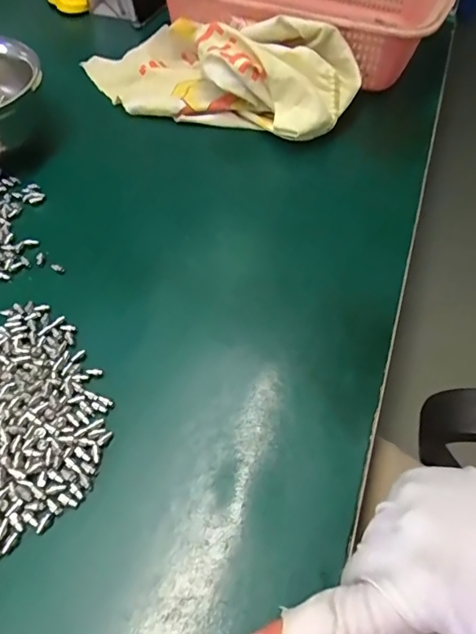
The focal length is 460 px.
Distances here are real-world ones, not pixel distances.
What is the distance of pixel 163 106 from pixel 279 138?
0.11 metres

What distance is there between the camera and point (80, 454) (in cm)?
25.4

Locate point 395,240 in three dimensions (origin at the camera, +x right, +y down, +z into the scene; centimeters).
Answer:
(17.6, -8.5, 51.7)

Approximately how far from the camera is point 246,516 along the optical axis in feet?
0.79

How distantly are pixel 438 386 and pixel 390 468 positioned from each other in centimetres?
14.8

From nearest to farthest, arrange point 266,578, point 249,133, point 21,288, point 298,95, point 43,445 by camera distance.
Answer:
point 266,578
point 43,445
point 21,288
point 298,95
point 249,133

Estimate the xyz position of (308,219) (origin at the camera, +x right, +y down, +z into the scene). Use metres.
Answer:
(0.077, -0.106, 0.507)

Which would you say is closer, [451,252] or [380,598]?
[380,598]

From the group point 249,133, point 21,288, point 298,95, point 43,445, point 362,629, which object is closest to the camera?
point 362,629

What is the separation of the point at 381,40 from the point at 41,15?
43.8cm

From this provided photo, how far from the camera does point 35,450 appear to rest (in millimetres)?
250

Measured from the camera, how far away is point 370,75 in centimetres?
45.5

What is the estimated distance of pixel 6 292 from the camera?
319 millimetres

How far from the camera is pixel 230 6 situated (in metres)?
0.44

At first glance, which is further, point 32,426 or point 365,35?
point 365,35

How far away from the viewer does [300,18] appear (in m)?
0.40

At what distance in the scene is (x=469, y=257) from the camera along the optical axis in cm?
46.2

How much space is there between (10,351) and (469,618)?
268 millimetres

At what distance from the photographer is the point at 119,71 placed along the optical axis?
47.4 centimetres

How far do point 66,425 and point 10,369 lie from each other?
5.2 centimetres

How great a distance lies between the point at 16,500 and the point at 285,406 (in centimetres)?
15.3

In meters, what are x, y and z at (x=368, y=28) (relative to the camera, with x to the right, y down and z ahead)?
(0.116, -0.255, 0.410)

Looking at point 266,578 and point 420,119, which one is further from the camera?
point 420,119
